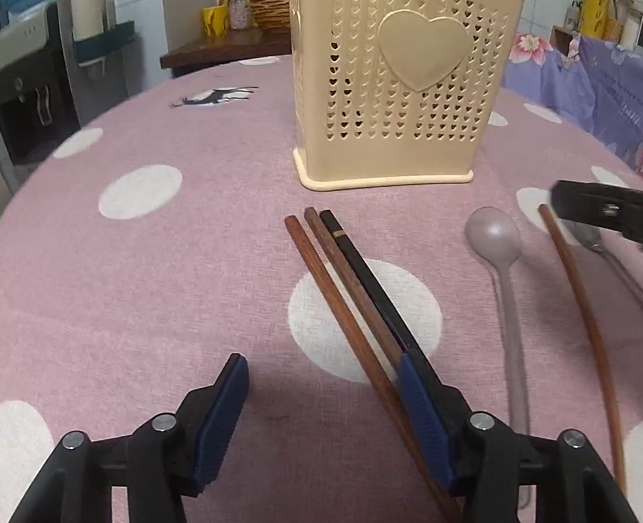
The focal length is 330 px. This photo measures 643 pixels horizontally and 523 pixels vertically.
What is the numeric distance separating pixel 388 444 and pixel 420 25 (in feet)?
0.65

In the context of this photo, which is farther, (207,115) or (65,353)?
(207,115)

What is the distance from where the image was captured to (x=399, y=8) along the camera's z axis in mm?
130

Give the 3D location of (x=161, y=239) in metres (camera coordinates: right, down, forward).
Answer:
(-0.095, -0.014, 0.180)

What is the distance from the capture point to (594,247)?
187 millimetres

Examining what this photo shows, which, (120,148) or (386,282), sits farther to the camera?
(120,148)

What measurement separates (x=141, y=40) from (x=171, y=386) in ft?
3.17

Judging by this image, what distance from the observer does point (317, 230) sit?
177 mm

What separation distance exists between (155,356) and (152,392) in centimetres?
1.8

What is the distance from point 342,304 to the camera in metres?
0.14

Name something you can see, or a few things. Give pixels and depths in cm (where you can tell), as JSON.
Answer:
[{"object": "pink dotted tablecloth", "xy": [162, 246], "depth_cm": 17.6}, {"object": "cream perforated utensil holder", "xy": [399, 74], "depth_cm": 16.0}, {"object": "single brown chopstick", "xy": [587, 322], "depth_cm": 14.1}, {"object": "wooden side table", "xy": [226, 47], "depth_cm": 65.5}, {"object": "water dispenser", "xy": [27, 90]}, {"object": "translucent plastic spoon", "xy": [498, 246], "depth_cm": 16.5}]

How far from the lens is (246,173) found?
228 millimetres

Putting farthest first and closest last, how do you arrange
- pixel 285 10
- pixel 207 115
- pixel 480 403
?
1. pixel 285 10
2. pixel 207 115
3. pixel 480 403

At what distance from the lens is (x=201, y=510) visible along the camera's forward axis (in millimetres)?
87

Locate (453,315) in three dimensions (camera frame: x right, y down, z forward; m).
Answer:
(0.063, 0.026, 0.148)

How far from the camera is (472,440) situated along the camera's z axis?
0.221ft

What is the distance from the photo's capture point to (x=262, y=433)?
4.32 inches

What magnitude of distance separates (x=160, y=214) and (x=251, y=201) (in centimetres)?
6.2
